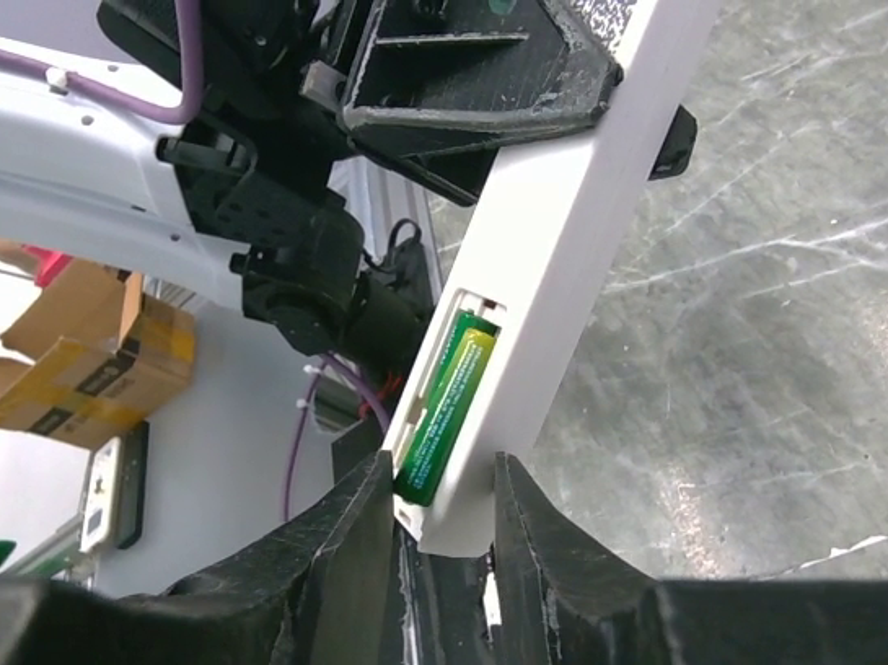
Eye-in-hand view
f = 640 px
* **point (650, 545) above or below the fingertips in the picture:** Below.
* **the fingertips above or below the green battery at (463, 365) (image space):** Below.
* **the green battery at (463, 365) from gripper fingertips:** 2.4 centimetres.
